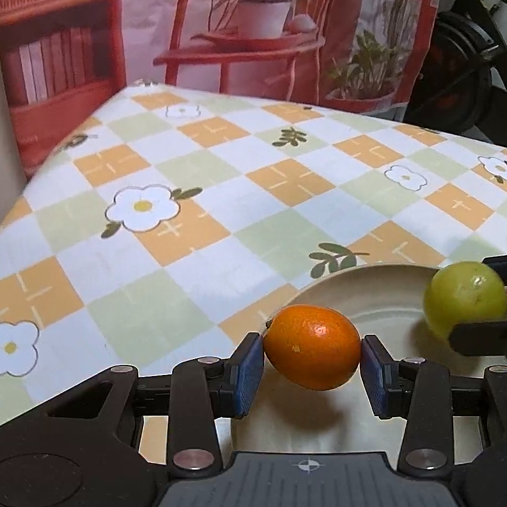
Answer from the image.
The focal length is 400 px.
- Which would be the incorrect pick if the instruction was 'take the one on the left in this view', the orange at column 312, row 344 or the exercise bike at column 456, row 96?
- the exercise bike
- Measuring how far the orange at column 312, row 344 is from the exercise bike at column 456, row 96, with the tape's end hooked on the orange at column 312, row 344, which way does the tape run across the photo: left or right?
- right
